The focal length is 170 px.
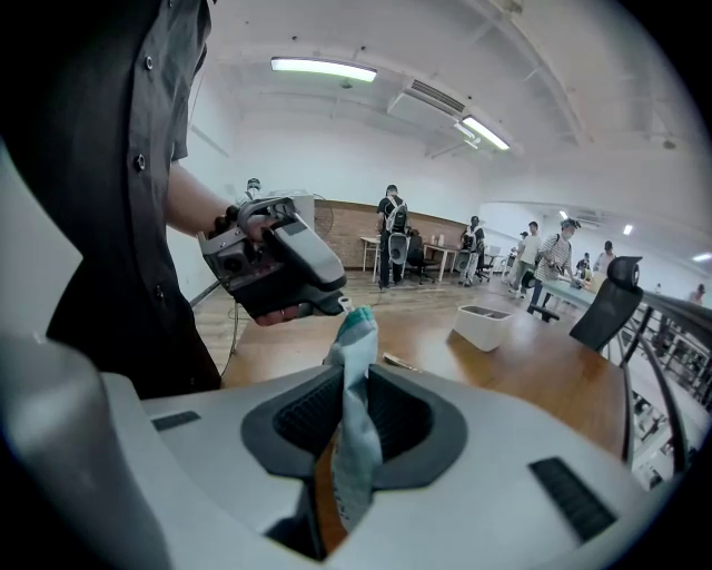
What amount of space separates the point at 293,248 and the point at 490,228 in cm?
536.7

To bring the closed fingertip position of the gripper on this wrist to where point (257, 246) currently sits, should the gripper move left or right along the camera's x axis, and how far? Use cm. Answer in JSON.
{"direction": "left", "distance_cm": 10.4}

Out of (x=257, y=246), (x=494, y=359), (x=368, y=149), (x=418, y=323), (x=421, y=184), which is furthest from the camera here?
(x=421, y=184)

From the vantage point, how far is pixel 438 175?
3.126 metres

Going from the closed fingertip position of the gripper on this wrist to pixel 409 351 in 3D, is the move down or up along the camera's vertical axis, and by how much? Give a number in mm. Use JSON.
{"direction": "down", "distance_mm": 90}

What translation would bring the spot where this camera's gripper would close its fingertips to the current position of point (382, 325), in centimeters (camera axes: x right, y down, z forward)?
(7.2, 5.7, 29.5)

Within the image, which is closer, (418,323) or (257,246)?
(257,246)

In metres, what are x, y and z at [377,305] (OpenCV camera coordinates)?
(0.289, 0.324, 2.178)

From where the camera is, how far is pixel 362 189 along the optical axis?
2979 millimetres

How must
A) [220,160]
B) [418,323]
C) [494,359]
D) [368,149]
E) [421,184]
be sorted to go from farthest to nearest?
[421,184], [368,149], [220,160], [418,323], [494,359]

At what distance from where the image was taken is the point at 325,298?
0.158m

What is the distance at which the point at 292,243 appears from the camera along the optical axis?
0.427 ft

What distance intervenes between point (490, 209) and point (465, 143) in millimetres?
2214

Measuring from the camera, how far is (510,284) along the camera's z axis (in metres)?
3.539

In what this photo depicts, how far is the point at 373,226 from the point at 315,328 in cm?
326.1

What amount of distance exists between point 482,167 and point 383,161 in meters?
2.754

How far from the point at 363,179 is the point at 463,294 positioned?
2.840 meters

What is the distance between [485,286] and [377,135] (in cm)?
396.4

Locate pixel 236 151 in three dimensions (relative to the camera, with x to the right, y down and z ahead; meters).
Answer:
(-2.135, -2.310, 2.164)

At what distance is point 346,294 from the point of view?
243.7 centimetres

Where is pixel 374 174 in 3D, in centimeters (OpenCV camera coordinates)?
(35.9, -206.8, 291.2)

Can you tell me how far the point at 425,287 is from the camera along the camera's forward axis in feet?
9.687

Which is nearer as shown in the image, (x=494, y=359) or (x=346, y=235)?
(x=494, y=359)

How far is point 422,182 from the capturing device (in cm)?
312.3

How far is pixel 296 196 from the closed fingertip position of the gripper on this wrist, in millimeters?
180

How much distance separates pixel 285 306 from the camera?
153mm

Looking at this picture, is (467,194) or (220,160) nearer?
(220,160)
